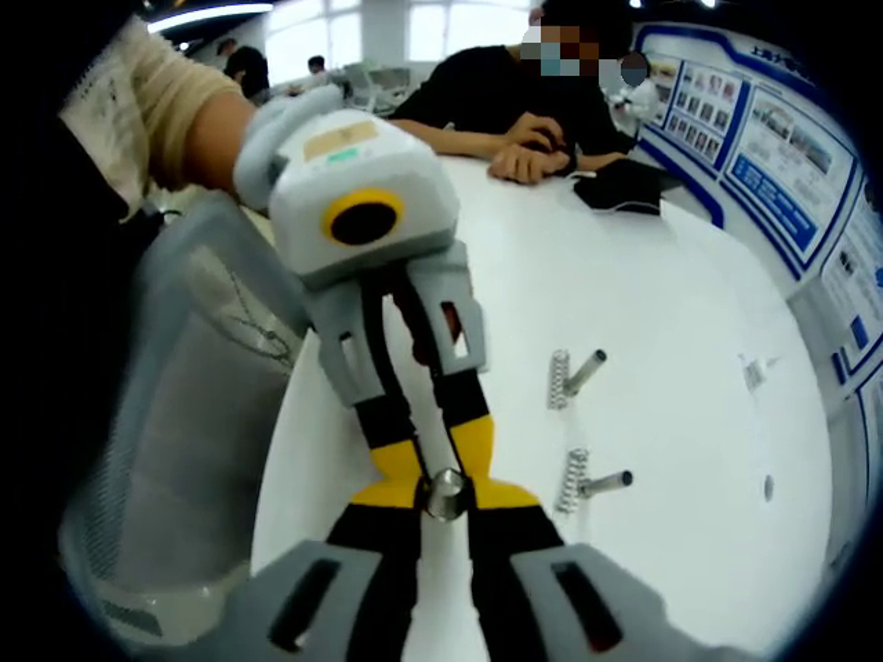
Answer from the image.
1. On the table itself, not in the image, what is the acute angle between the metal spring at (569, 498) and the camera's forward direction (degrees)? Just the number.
18
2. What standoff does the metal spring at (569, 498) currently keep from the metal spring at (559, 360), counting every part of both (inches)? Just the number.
1.4
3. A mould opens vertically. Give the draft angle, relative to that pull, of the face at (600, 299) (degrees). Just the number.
90
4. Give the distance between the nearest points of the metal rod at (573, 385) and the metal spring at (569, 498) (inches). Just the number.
1.9
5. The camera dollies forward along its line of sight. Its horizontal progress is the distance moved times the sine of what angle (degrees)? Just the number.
35
